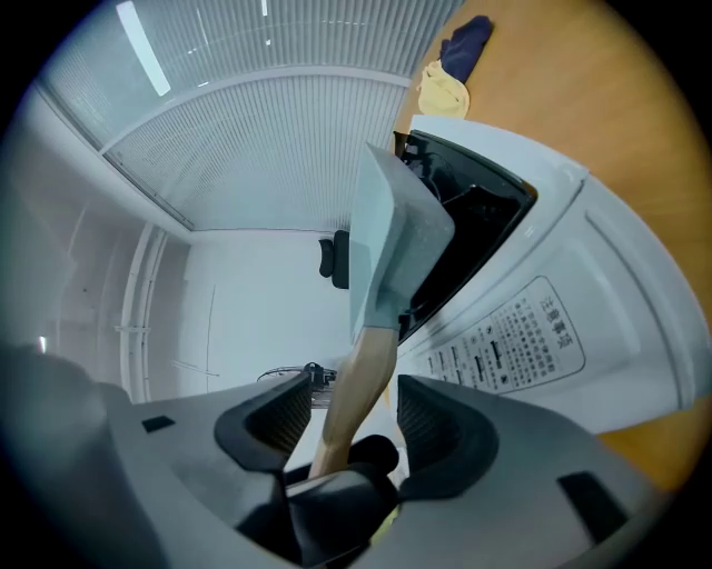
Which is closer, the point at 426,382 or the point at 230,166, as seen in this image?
the point at 426,382

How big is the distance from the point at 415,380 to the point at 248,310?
1445mm

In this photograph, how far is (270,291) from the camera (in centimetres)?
123.4

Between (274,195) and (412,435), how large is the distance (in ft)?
3.673

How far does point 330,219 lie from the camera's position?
1099 mm

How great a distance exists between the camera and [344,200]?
91.2cm

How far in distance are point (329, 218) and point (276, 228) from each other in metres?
0.455

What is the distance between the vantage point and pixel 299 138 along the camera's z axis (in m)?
0.535

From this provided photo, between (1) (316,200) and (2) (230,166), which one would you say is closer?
(2) (230,166)

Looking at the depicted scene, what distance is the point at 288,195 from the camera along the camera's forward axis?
0.862 metres

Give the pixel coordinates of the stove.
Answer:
[522, 321]

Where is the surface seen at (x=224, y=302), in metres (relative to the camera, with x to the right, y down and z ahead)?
(-1.110, 0.139, 1.187)

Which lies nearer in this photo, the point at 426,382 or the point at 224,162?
the point at 426,382

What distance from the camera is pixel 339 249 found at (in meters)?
1.213

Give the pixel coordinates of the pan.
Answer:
(395, 245)

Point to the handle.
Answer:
[354,388]

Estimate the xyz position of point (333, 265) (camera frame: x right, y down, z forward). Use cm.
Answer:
(-18.3, -16.1, 126.2)

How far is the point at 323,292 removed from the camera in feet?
4.212

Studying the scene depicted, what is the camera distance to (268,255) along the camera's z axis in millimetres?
1251

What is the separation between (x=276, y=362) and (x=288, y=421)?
1.371 metres
